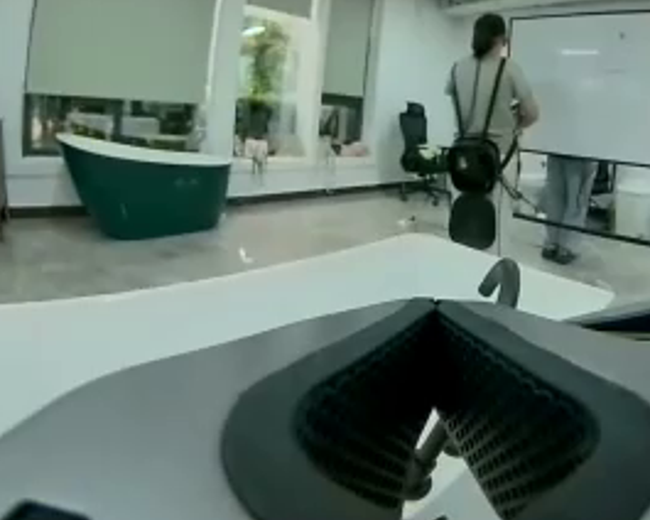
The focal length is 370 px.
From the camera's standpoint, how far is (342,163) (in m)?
4.180

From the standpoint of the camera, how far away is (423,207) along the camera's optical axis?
3877 mm

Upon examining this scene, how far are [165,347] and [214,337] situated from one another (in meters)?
0.117

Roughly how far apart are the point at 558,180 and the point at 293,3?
3.101 metres

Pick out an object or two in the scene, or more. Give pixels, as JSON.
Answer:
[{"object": "spout", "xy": [499, 285]}]

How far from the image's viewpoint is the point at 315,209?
12.081 feet

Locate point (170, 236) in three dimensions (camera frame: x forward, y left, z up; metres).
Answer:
(2.804, 1.125, 0.127)

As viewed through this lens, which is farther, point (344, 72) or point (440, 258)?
point (344, 72)

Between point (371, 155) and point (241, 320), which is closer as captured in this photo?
point (241, 320)

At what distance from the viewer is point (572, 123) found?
1.759 meters

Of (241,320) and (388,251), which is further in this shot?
(388,251)

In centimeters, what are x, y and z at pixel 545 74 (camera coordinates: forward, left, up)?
(178.0, -133.0, 107.1)

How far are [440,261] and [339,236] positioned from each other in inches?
70.92

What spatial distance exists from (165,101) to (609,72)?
137.91 inches

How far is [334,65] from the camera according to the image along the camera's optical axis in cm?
378.3

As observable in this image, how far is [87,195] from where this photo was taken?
2.503 metres

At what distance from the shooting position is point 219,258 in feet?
8.438

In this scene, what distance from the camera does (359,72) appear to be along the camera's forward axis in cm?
398.2
